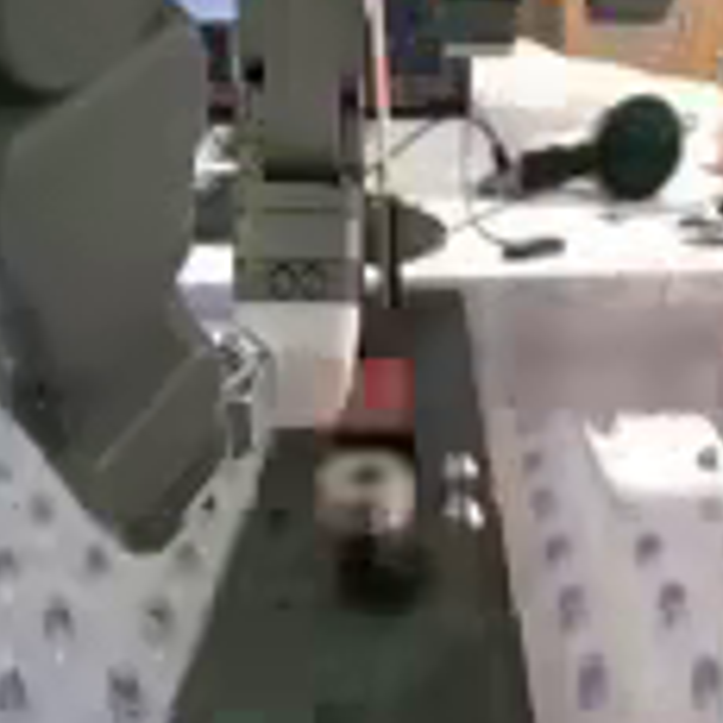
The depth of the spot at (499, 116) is 114.8 cm.
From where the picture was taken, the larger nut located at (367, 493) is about 20.6 cm away.
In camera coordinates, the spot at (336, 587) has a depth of 20.3 cm.
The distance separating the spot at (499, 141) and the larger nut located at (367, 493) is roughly 100.4 cm.
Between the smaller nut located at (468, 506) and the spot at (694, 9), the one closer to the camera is the smaller nut located at (468, 506).
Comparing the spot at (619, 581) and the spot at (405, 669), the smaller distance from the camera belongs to the spot at (405, 669).
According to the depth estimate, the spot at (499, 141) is 116.0 cm from the camera.
